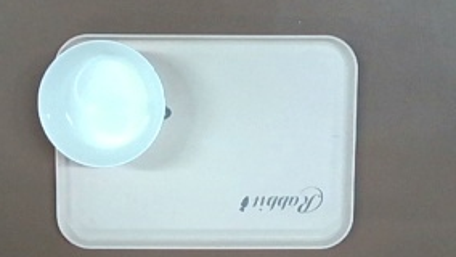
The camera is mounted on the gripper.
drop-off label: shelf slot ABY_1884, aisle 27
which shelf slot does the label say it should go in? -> it should go in shelf slot ABY_1884.
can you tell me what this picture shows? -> a white bowl sits on the corner of a cream tray with the word rabbit printed on it, on a brown surface.
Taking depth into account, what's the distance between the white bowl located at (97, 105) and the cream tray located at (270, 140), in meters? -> It comes to 0.179 m.
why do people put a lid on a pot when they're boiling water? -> a lid keeps the heat in so the water boils faster.
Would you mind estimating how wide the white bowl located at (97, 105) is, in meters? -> Around 0.119 m across.
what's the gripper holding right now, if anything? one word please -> nothing
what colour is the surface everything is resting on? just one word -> brown
